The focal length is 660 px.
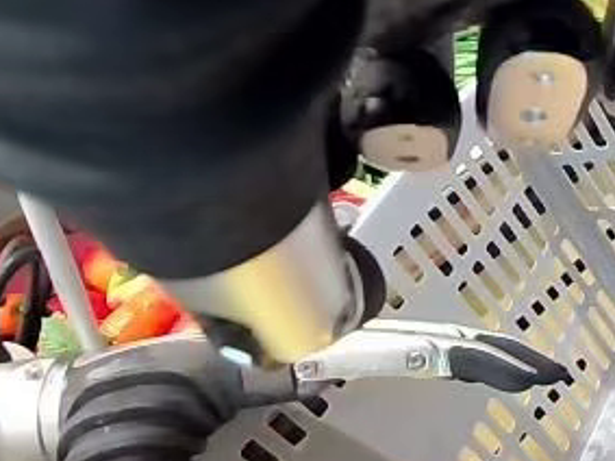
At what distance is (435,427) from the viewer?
0.336m

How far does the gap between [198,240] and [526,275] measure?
0.313m

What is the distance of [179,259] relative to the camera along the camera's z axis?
0.278ft

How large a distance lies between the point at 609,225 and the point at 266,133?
35.2 cm

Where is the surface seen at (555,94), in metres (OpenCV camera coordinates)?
(0.037, -0.021, 0.094)

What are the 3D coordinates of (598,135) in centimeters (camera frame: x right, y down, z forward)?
(15.6, -5.0, 33.3)

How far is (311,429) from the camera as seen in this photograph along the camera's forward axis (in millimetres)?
306

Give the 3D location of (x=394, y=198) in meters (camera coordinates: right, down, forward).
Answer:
(0.044, -0.016, 0.325)

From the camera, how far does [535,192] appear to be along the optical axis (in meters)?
0.363

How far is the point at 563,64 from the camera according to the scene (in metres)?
0.089

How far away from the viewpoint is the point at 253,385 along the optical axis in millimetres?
263

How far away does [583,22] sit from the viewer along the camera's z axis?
0.287 feet

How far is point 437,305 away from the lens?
0.340 metres

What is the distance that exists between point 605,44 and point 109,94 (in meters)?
0.072

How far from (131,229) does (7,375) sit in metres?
0.224

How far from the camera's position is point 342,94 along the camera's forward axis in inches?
4.16

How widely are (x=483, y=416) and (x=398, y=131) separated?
0.280 m
